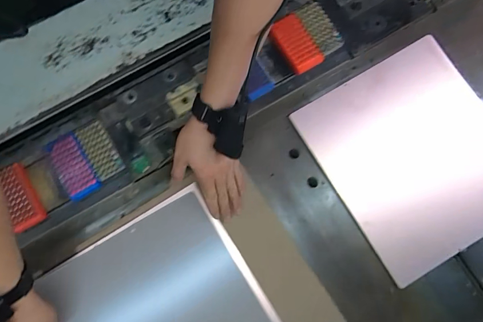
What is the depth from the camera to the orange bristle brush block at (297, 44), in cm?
63.8
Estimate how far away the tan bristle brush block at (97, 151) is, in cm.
60.9
